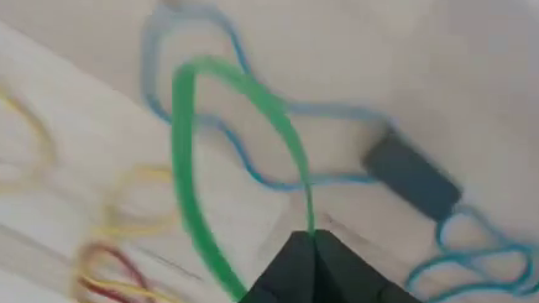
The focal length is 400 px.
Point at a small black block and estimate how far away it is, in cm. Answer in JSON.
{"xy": [413, 178], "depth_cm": 21.2}
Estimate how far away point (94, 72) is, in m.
0.189
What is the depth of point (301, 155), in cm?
20.6
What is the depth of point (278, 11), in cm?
18.4
